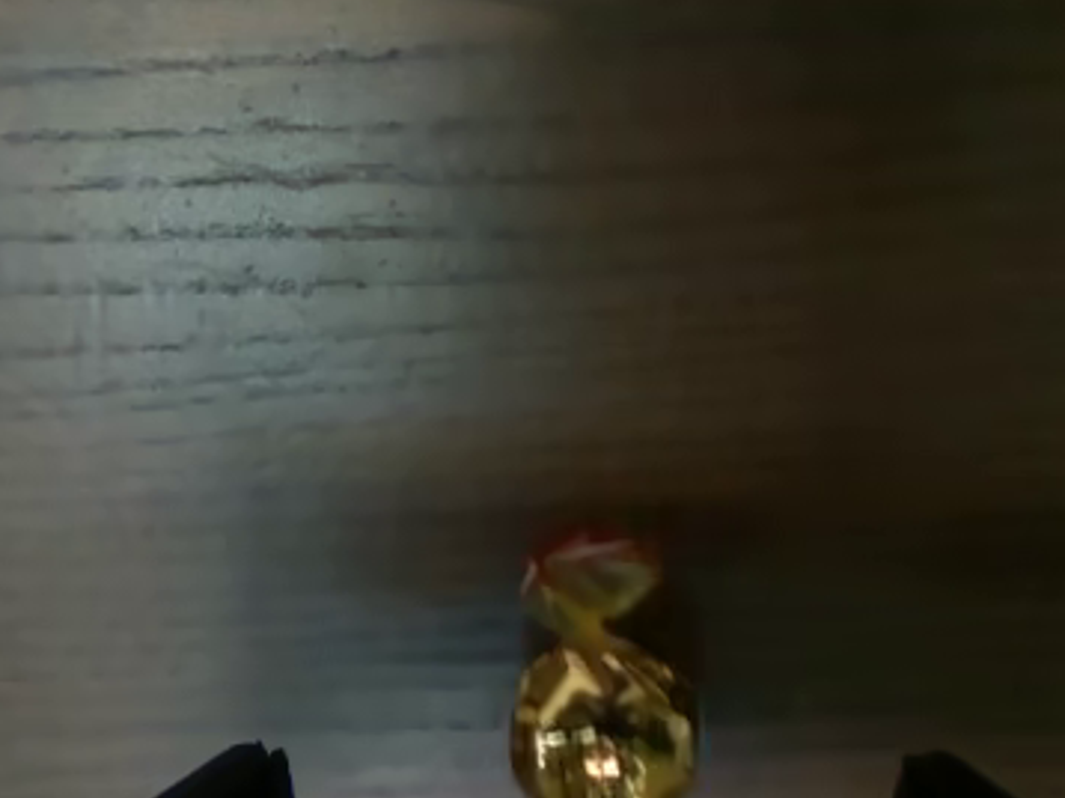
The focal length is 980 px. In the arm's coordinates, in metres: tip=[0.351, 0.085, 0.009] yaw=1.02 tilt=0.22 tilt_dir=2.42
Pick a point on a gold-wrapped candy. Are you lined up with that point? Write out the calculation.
Gold-wrapped candy: at (602, 722)
Spot straight below the gripper: (605, 706)
Error right in the image ≈ 0.000 m
Error up in the image ≈ -0.001 m
Image right, in the arm's axes = (cos(yaw), sin(yaw)) = (cos(1.02), sin(1.02)) = (0.523, 0.852)
Image up, in the arm's axes = (-sin(yaw), cos(yaw)) = (-0.852, 0.523)
Move = error right × image right + error up × image up = 0.000 × (0.523, 0.852) + (-0.001) × (-0.852, 0.523) = (0.001, -0.001) m
Target = tip + move = (0.351, 0.085) + (0.001, -0.001) = (0.352, 0.084) m
Length of the move = √(0.001² + (-0.001)²) = 0.001 m
Lined up (within 0.02 m)? 0.001 < 0.02, so yes
